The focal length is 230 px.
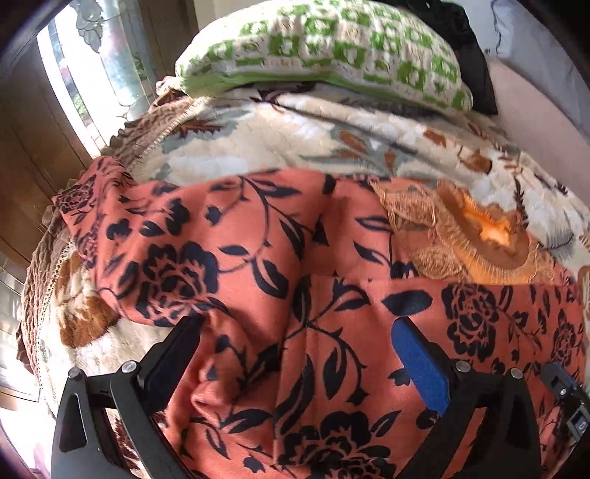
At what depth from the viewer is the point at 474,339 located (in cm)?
10.5

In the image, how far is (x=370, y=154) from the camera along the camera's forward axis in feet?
0.74

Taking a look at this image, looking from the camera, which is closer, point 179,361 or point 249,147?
point 179,361

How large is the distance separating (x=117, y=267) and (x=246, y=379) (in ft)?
0.37

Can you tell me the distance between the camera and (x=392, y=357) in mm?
109

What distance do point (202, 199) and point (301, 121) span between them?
196mm

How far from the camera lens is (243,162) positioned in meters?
0.22

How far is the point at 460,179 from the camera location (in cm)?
20.9

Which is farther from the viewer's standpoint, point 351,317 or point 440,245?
point 440,245

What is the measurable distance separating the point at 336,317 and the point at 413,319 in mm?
48

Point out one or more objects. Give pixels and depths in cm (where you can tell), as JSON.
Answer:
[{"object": "salmon-coloured garment", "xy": [257, 258], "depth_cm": 11.9}, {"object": "bright window", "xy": [73, 73]}]

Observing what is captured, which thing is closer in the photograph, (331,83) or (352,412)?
(352,412)

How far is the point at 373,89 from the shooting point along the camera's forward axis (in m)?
0.26

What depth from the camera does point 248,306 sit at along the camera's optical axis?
11.4cm

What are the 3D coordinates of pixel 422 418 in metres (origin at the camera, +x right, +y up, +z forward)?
(0.072, -0.092, 0.086)

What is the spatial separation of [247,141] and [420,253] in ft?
0.72

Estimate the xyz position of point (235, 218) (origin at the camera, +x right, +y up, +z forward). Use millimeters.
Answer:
(-34, 20, 127)

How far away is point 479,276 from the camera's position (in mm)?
148
